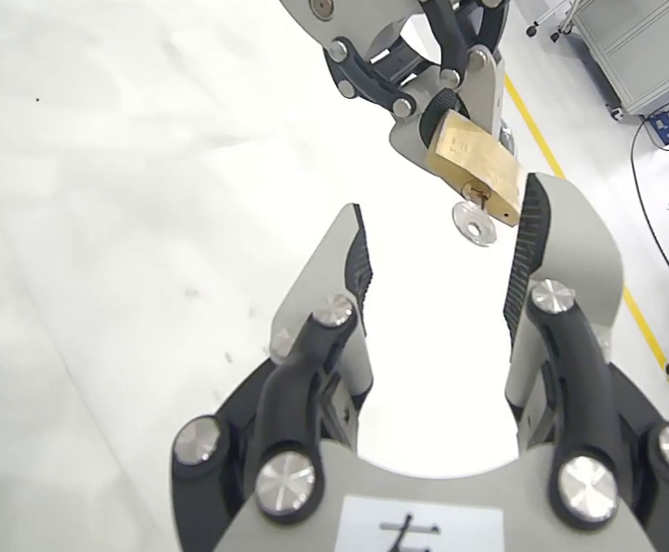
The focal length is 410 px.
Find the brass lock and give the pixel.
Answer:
(474,162)

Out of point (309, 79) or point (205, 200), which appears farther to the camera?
point (309, 79)

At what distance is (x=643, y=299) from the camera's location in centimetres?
191.9

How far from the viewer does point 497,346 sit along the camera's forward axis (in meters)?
0.39

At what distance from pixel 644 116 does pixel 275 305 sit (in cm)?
402.0

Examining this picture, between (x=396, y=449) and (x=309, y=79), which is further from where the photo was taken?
(x=309, y=79)

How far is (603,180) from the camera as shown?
2152mm

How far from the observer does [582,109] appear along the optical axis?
234.4 centimetres

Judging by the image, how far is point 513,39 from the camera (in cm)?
222.8

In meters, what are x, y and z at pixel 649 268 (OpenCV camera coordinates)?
(1.815, -0.011, 2.050)

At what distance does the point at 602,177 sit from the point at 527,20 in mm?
1278

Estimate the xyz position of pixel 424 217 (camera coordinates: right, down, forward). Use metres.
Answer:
(0.092, -0.059, 0.404)

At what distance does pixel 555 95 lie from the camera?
223.6cm

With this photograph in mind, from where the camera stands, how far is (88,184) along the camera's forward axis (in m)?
0.30

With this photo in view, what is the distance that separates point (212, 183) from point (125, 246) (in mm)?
76

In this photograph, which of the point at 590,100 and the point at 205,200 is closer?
the point at 205,200

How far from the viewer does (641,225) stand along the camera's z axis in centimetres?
217.9

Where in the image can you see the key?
(474, 225)

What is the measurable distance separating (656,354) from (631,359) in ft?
0.89
